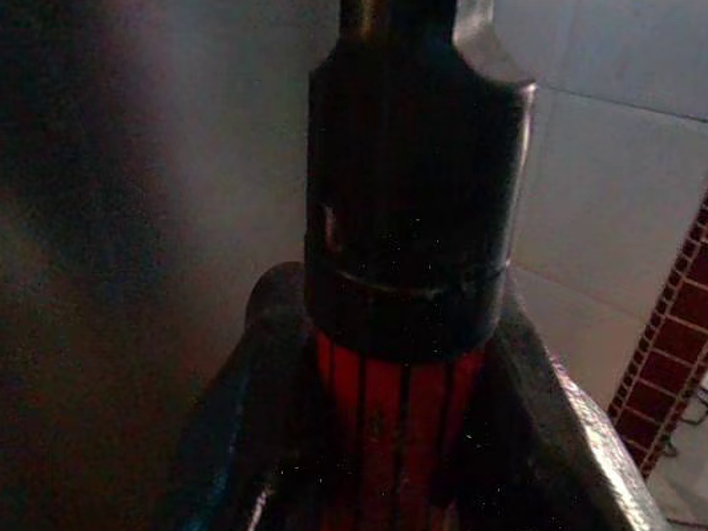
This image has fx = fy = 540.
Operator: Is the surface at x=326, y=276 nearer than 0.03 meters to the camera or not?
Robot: No
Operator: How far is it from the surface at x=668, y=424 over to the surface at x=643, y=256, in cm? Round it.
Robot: 23 centimeters
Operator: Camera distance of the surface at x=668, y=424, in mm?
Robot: 690 millimeters
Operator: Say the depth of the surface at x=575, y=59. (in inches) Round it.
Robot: 24 inches
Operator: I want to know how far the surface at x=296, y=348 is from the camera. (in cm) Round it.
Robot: 7 centimeters
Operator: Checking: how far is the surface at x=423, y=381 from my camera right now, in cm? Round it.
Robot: 6 centimeters
